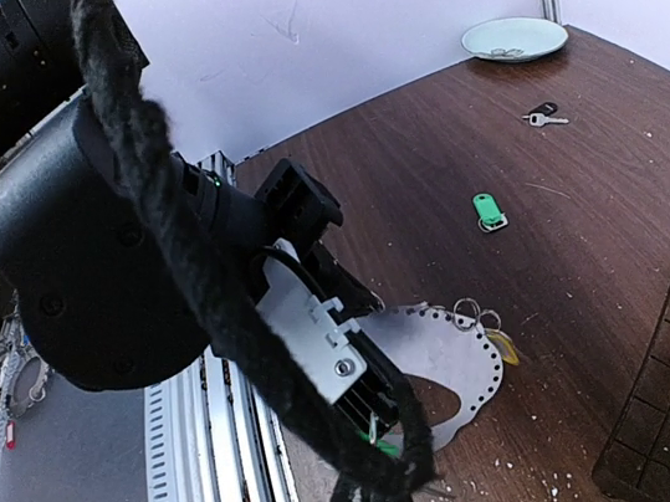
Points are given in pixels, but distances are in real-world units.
I'm wondering how far the spot at [582, 193] is from the spot at [45, 97]. No need to be exact. Answer in a sentence.
The 3D distance between the spot at [45, 97] and the spot at [582, 193] comes to 46 cm.
Nearer to camera: the spot at [582, 193], or the spot at [45, 97]? Answer in a sentence.
Looking at the spot at [582, 193] and the spot at [45, 97], what sits nearer the lens is the spot at [45, 97].
Does the spot at [546, 194] appear deeper in the image than the spot at [656, 397]? Write 1 for yes and 0 for no.
1
Which is closer to the camera if you compare the spot at [47, 78] and the spot at [123, 308]? Answer in a sentence.
Depth-wise, of the spot at [47, 78] and the spot at [123, 308], the nearer is the spot at [123, 308].
